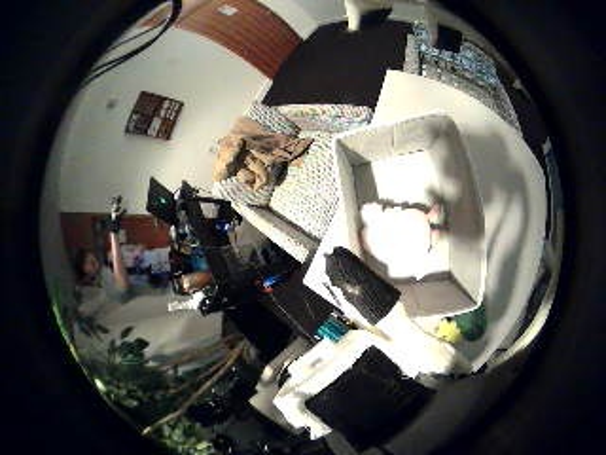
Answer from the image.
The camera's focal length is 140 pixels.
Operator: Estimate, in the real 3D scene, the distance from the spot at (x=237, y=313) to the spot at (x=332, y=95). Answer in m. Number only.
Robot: 2.553
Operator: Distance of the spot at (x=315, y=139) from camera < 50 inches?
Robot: yes
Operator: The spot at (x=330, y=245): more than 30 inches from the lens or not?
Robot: no
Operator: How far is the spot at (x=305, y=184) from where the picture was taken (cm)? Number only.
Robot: 81.7
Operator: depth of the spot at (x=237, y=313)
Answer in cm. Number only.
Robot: 124.9
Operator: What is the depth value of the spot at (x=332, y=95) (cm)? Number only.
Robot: 120.7
